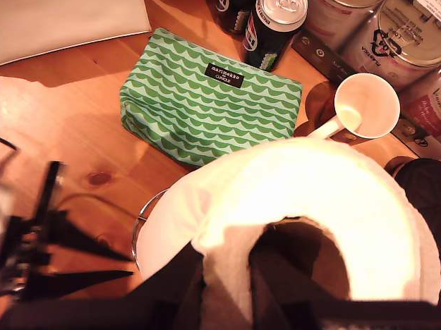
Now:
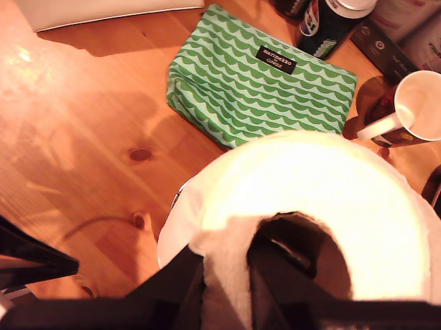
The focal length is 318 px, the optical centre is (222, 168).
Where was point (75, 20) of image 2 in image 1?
[26, 54]
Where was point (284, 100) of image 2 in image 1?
[234, 113]
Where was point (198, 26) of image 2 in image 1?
[146, 50]
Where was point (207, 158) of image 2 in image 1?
[167, 175]
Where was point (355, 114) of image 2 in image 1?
[306, 119]
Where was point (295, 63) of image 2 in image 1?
[242, 76]
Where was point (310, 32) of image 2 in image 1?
[252, 47]
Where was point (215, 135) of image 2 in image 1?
[170, 153]
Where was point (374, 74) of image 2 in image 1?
[320, 80]
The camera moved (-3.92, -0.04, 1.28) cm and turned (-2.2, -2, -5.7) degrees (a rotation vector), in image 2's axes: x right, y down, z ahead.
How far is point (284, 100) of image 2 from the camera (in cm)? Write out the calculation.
Match in image 1: (234, 113)
Lens distortion: small
With the camera's turn undone = (234, 113) rotated by (2.2, 2, 5.7) degrees = (251, 102)
Parallax in x = 251 - 284 = -33 px
Pixels from centre = 251 - 222 = 29 px
Depth = (focal length · move right - pixels from centre · move ahead) / parallax = (318 · (-3.92) - 29 · 1.28) / (-33) = (-1246.56 - 37.12) / (-33) = -1283.68 / (-33) = 38.9 cm
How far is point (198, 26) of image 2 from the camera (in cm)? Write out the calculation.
Match in image 1: (146, 50)
Lens distortion: small
With the camera's turn undone = (146, 50) rotated by (2.2, 2, 5.7) degrees = (169, 30)
Parallax in x = 169 - 198 = -29 px
Pixels from centre = 169 - 222 = -53 px
Depth = (focal length · move right - pixels from centre · move ahead) / parallax = (318 · (-3.92) - (-53) · 1.28) / (-29) = (-1246.56 - (-67.84)) / (-29) = -1178.72 / (-29) = 40.6 cm
